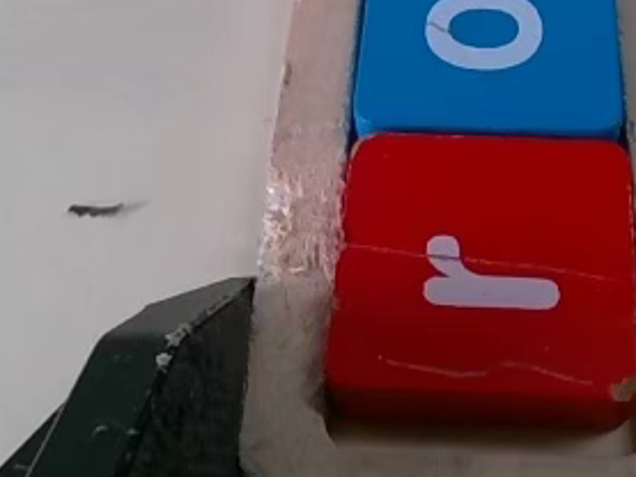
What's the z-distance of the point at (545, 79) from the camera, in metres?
The camera is 0.105 m from the point at (545, 79).

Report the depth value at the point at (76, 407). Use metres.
Looks like 0.075 m.

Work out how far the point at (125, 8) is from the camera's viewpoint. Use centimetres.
13.5 cm, roughly.

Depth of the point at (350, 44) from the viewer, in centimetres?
11.6 cm or so.

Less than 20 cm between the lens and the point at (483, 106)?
Yes.

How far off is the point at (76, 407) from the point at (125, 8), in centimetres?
Roughly 7.6 cm.

